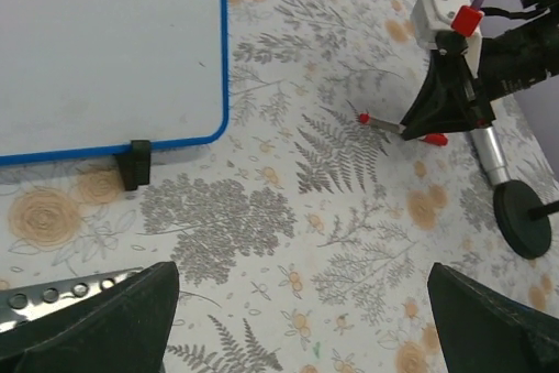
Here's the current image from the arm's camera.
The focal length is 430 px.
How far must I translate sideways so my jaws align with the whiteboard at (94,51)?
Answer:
It's 0.130 m to the left.
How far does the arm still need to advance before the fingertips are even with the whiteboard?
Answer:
Something like 0.164 m.
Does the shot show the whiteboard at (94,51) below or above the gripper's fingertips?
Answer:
In the shot, the whiteboard at (94,51) is above the gripper's fingertips.
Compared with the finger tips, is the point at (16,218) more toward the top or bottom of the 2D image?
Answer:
The point at (16,218) is nearer the top of the 2D image than the finger tips.
